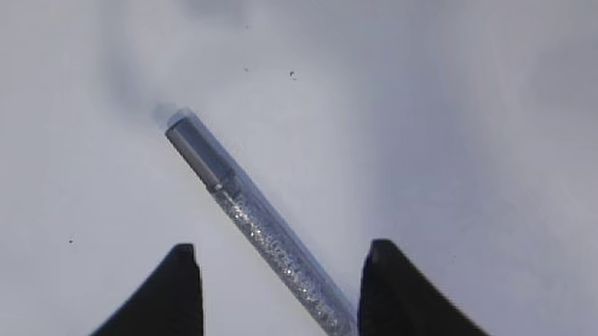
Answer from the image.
Measure how far the silver glitter glue stick near [259, 222] is from the gripper's fingertips.

Approx. 5in

